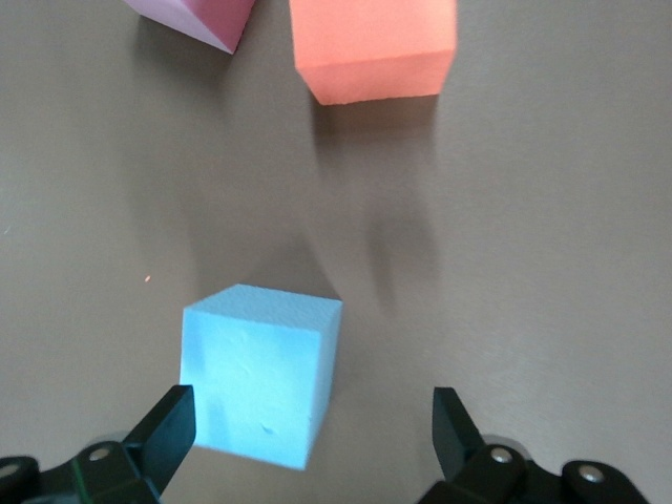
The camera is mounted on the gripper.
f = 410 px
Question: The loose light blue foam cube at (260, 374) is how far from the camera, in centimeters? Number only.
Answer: 16.9

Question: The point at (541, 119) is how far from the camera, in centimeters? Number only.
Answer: 19.7

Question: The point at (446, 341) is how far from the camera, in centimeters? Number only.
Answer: 21.5

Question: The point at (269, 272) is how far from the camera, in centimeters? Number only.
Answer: 22.5

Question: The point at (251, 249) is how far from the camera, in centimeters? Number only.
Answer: 22.5

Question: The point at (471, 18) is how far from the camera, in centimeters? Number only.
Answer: 19.7

